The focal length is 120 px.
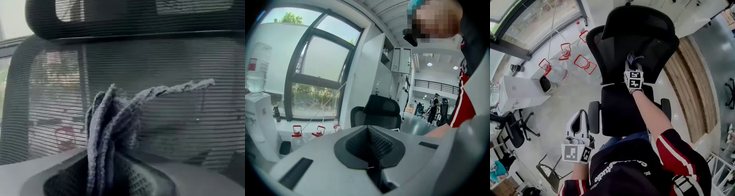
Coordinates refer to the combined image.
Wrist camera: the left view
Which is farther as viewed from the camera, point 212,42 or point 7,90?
point 7,90

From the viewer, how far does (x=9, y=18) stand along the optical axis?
660 millimetres

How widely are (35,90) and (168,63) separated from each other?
0.23 meters

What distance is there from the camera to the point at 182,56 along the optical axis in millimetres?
151

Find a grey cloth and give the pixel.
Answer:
[111,122]

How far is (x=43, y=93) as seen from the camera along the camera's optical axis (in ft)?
0.60

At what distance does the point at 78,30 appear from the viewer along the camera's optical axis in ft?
0.52

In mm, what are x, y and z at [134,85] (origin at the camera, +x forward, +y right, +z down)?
(163, 16, -17)

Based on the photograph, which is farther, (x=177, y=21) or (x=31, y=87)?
(x=31, y=87)

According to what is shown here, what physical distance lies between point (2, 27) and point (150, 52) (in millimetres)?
1351

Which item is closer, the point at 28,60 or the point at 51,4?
the point at 51,4

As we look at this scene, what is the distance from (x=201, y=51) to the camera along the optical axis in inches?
5.74

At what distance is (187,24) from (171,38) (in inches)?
1.14

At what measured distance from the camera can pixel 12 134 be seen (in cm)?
15.7

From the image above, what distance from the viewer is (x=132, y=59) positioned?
163mm

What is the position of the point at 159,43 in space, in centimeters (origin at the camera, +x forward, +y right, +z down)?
(15.6, 5.2, -7.4)

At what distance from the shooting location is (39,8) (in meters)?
0.13

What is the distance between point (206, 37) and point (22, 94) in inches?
12.57
